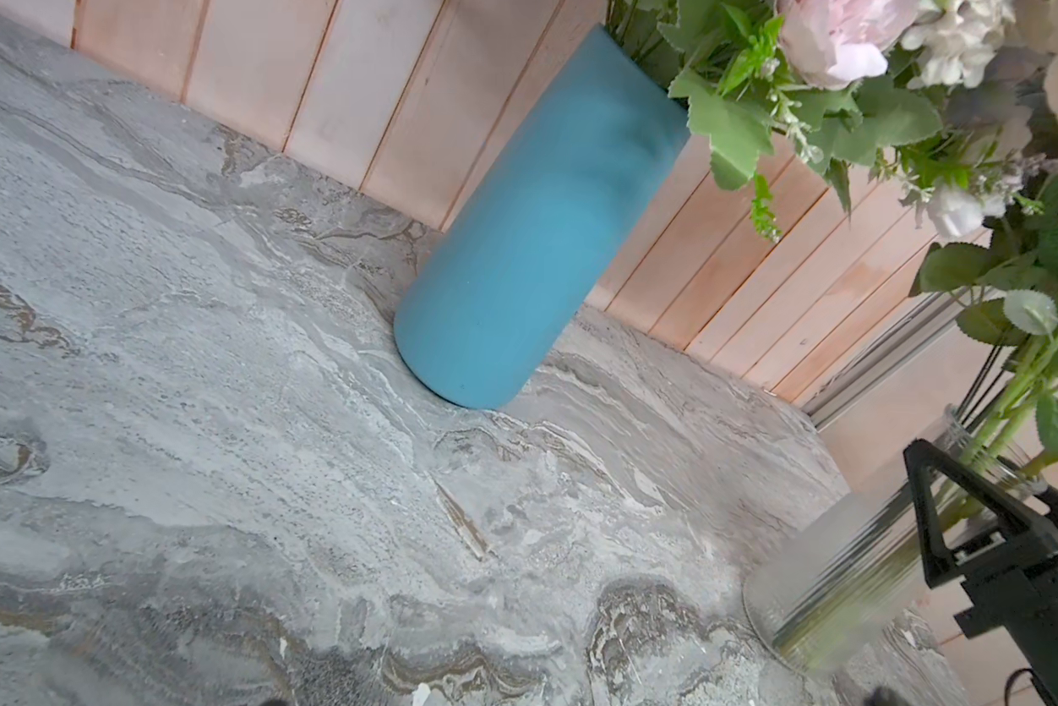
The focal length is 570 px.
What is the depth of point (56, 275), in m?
0.269
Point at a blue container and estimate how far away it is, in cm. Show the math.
Pixel: (550, 216)
Opposite edges: (432, 390), (645, 75)
Size in the image = √((645 - 432)² + (390 - 75)²) = 380 px
Actual size ≈ 20.8 cm
Distance from the camera = focal length × actual size / size in the image = 570 × 20.8 / 380 = 31.2 cm
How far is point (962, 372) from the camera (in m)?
0.756
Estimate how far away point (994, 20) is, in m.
0.200
